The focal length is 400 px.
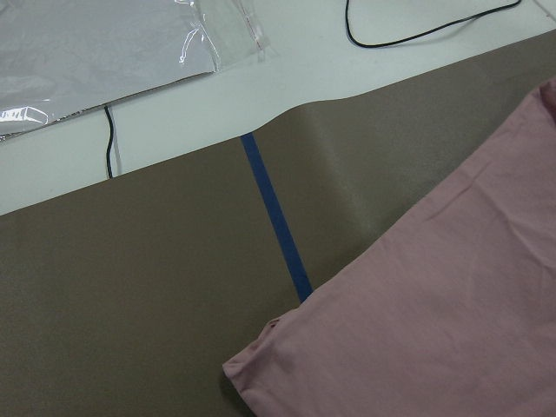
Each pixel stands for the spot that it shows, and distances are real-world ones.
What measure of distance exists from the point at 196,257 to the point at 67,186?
260mm

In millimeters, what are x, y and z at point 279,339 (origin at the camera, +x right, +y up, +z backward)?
(1, -80, -252)

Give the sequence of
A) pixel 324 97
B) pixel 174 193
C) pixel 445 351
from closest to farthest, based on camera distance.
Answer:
1. pixel 445 351
2. pixel 174 193
3. pixel 324 97

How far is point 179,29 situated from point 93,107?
160mm

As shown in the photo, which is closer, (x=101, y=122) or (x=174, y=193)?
(x=174, y=193)

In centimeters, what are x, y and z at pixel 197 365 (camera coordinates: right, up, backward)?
(-5.0, -9.6, -25.1)

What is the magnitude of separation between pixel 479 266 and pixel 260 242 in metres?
0.145

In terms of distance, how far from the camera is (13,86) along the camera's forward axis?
0.540 m

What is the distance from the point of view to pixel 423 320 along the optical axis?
0.247 metres

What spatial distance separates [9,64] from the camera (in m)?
0.560

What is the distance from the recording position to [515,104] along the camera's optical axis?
12.31 inches

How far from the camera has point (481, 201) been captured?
27.9 centimetres

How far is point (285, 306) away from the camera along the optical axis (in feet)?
0.859

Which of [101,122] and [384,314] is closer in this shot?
[384,314]

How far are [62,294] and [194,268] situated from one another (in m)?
0.096

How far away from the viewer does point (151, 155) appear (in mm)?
466

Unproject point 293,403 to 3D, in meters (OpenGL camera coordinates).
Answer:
(0.009, -0.112, -0.234)

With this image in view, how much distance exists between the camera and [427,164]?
29.7cm

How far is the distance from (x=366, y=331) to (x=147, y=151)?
0.334 meters

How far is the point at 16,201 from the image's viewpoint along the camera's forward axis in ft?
1.499

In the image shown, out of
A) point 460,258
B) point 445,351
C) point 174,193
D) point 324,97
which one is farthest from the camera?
point 324,97

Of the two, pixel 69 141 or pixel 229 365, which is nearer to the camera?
pixel 229 365

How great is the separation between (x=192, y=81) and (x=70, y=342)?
0.354 metres
